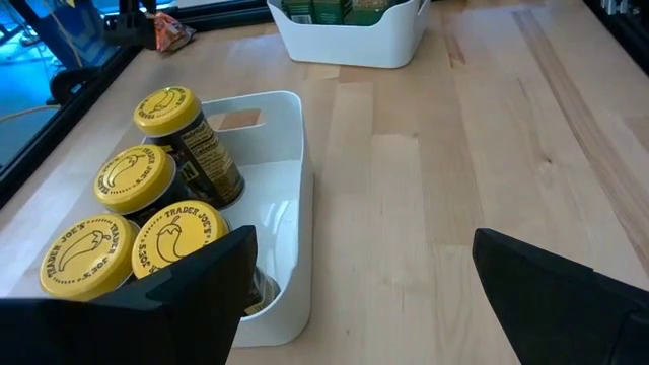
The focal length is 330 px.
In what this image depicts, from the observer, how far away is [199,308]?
70mm

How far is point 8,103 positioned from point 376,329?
338.4cm

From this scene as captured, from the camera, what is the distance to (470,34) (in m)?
0.442

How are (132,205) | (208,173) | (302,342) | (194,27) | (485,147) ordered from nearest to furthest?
1. (132,205)
2. (302,342)
3. (208,173)
4. (485,147)
5. (194,27)

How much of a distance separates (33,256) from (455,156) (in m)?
0.428

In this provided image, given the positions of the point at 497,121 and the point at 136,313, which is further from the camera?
the point at 497,121

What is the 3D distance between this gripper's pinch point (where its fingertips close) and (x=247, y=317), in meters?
0.085

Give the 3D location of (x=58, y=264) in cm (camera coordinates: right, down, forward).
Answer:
(-13.9, 4.0, 16.8)

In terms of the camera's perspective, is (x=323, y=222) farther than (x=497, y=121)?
No

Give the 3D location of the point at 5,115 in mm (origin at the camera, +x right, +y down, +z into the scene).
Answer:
(-2334, -514, 2361)

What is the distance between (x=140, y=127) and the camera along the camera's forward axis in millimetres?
241

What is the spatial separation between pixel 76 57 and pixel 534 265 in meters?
2.988

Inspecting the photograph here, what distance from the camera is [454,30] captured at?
17.87 inches

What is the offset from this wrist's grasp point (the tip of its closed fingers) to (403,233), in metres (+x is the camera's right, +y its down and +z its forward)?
(0.052, 0.020, 0.162)

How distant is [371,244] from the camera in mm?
270

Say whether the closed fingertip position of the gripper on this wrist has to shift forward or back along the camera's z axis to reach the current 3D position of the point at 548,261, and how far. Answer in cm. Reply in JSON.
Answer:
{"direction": "back", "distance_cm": 3.2}

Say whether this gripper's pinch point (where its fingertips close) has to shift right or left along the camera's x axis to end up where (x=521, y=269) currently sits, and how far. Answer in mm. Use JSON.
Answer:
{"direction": "right", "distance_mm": 38}

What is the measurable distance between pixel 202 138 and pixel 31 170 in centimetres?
31.8

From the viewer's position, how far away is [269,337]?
20.6 centimetres

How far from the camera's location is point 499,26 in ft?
1.451

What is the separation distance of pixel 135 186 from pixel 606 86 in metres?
0.442

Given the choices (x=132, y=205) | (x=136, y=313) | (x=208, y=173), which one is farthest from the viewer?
(x=208, y=173)

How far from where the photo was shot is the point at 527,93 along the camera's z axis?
0.350m

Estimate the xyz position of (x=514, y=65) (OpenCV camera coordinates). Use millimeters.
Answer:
(221, -143, 385)

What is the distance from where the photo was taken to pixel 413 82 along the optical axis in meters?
0.396

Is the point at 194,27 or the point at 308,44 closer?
the point at 308,44

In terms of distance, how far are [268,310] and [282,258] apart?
0.108 m
